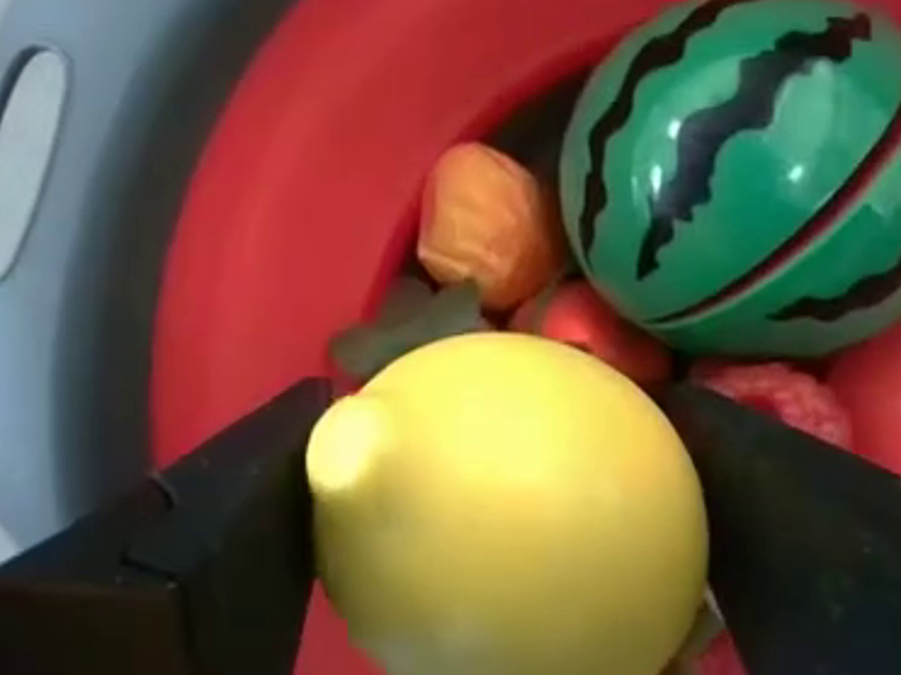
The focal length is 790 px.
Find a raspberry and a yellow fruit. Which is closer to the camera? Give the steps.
Raspberry: pixel (773, 389), depth ~ 11.0 cm
Yellow fruit: pixel (503, 479), depth ~ 7.9 cm
Depths: 7.9 < 11.0
Closer: yellow fruit
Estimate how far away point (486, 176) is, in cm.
14.1
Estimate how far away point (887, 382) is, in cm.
11.7
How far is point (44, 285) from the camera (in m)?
0.109
